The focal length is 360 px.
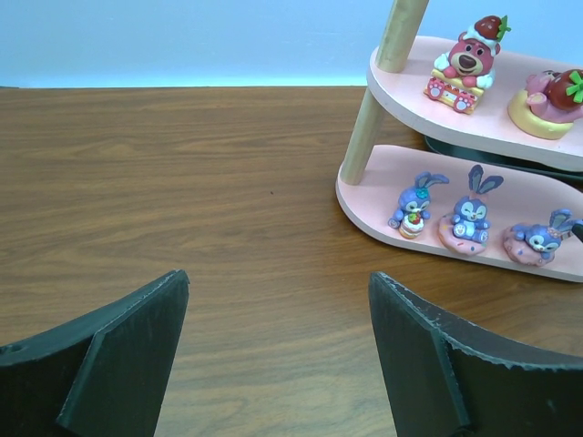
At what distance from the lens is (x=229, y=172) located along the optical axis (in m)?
0.506

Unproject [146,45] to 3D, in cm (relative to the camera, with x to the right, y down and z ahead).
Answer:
(-24.7, -28.7, 57.4)

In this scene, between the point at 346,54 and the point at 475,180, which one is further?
the point at 346,54

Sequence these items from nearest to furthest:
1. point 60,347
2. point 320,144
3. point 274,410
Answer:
1. point 60,347
2. point 274,410
3. point 320,144

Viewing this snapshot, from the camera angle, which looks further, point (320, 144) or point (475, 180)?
point (320, 144)

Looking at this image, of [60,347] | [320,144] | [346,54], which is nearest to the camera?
[60,347]

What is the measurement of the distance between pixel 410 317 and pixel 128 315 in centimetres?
7.5

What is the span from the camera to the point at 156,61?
0.597 m

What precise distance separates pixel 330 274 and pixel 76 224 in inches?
12.26

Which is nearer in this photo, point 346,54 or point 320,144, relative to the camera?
point 320,144

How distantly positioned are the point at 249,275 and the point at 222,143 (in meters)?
0.231

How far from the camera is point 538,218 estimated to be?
0.483 m

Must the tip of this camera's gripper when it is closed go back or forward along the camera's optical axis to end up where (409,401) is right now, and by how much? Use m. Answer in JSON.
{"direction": "back", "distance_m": 0.052}

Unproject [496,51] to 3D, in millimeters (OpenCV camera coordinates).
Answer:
(163, -140, 289)

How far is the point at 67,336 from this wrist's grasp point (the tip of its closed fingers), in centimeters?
8.1

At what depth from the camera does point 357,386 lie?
1.150 ft

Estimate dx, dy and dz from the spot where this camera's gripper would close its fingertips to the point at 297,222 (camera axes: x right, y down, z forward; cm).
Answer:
(0.8, -2.3, 31.7)

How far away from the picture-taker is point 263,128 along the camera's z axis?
574 millimetres

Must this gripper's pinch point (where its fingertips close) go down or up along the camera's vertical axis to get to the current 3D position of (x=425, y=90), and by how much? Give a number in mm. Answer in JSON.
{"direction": "up", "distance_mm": 145}

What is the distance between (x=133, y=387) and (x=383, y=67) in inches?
13.49

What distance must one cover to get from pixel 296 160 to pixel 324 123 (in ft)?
0.358

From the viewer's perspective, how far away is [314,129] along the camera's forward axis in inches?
23.14

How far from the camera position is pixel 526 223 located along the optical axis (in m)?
0.474

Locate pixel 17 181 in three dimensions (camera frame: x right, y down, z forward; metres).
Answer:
(-0.361, -0.051, 0.453)

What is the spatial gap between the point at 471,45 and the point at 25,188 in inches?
20.71

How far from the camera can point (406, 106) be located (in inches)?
12.39

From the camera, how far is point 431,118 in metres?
0.308
